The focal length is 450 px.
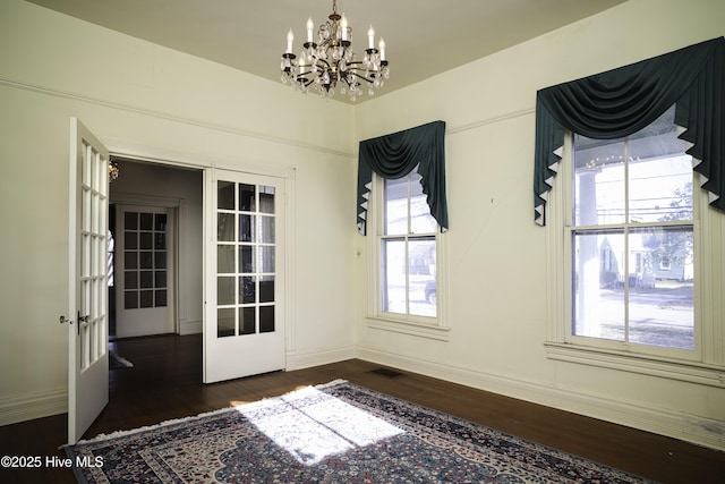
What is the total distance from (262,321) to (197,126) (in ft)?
7.32

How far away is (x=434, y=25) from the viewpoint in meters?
4.09

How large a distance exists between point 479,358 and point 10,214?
4.37m

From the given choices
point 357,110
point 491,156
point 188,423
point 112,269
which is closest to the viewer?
point 188,423

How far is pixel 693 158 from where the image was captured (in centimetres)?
325

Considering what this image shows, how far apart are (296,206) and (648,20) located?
3.85 metres

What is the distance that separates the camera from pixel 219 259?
16.0 ft

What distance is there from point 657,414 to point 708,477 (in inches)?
28.5

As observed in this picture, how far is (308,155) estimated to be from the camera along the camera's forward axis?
18.5 ft

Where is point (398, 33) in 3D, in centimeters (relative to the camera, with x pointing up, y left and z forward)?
(195, -33, 423)

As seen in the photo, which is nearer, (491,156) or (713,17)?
(713,17)

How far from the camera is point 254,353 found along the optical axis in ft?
16.6

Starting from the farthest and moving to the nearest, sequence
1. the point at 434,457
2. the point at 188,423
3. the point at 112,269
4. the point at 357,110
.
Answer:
the point at 112,269 → the point at 357,110 → the point at 188,423 → the point at 434,457

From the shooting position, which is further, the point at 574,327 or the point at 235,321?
the point at 235,321

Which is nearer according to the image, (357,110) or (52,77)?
(52,77)

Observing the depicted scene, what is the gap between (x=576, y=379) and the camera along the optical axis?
153 inches

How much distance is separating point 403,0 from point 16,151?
11.1ft

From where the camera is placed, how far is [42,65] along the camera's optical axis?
12.5 ft

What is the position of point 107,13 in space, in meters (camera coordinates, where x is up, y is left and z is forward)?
(1.96, 2.19, 3.88)

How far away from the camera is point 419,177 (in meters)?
5.35

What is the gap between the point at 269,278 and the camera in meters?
5.25

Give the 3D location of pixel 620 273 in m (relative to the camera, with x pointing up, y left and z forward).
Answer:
(-0.26, -2.11, 3.70)

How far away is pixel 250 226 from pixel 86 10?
2.45 meters
